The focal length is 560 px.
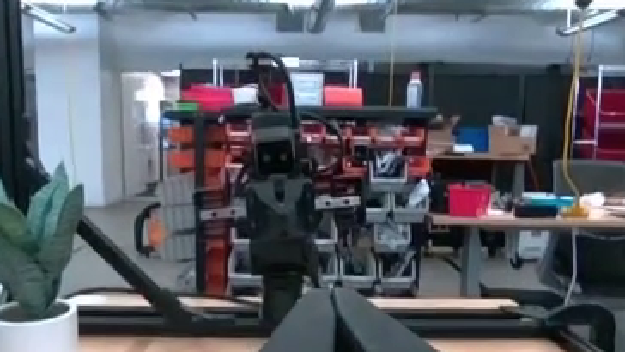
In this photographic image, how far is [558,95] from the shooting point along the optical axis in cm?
441.3

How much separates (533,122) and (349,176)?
251.6 cm

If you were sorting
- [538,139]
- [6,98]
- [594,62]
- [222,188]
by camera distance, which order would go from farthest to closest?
[594,62]
[538,139]
[222,188]
[6,98]

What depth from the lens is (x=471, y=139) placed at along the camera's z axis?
419.5cm

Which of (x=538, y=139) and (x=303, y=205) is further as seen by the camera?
(x=538, y=139)

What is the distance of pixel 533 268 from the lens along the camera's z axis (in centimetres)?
383.9

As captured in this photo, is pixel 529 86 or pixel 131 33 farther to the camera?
pixel 131 33

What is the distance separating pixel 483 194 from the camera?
8.234 feet

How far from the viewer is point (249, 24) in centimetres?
521.1

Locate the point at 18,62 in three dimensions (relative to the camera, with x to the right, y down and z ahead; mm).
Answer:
(-373, -143, 690)

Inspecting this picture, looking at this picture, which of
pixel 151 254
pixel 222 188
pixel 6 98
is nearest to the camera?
pixel 6 98

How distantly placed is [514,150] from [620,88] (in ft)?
5.05

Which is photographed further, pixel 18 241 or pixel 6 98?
pixel 6 98

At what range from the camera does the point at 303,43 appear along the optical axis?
5.16 meters

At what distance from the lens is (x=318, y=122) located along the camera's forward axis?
238.9cm

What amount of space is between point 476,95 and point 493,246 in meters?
1.18

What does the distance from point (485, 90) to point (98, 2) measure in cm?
347.7

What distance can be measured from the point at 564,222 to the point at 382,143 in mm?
858

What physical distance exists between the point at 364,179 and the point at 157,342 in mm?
1777

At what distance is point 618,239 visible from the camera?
9.310 feet

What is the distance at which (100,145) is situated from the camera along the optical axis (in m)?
5.16

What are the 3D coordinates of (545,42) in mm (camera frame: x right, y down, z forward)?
(2007, -1151, 5063)

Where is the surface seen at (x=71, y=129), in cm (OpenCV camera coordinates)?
(-228.5, -43.7, 516.0)
